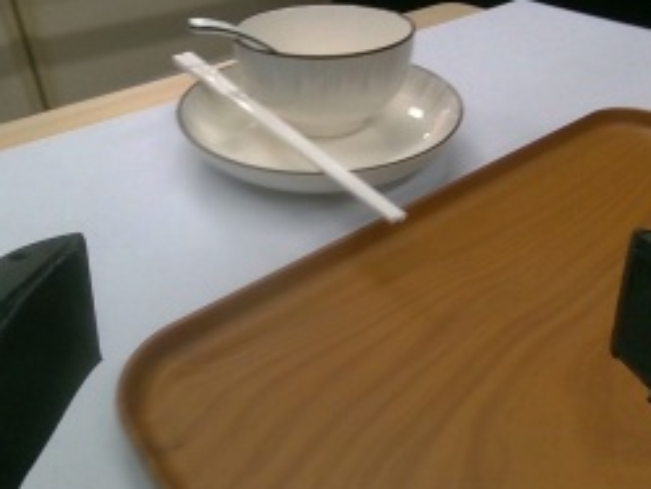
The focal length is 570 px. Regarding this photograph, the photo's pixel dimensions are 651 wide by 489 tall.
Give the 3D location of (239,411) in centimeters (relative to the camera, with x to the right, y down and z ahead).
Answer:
(-3.2, 6.1, 21.1)

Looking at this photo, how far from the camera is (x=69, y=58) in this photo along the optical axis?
4.701ft

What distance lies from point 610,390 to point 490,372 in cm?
4.4

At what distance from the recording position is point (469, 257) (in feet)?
0.92

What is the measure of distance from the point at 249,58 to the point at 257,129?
0.212 feet

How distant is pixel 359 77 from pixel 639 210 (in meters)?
0.17

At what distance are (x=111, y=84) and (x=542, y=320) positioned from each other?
1.53 m

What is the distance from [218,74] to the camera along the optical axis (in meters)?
0.38

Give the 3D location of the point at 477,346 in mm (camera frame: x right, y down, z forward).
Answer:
(61, 41, 236)

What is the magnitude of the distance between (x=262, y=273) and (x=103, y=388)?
91 mm

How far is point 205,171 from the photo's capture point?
1.164 feet

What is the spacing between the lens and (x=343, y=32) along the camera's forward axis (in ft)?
1.30

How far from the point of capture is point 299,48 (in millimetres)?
394

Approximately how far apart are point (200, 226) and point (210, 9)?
58.57 inches

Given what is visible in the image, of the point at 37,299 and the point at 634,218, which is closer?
the point at 37,299

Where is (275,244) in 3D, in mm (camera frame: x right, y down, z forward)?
(-26, 0, 296)

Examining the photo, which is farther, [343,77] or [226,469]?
[343,77]

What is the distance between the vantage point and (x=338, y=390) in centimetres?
21.8

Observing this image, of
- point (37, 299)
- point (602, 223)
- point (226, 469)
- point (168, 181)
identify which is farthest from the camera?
point (168, 181)

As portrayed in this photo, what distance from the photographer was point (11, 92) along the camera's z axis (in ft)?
4.54

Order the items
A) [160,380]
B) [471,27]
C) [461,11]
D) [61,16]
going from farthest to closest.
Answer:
[61,16] → [461,11] → [471,27] → [160,380]

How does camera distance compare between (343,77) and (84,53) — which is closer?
(343,77)

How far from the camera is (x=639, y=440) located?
204mm
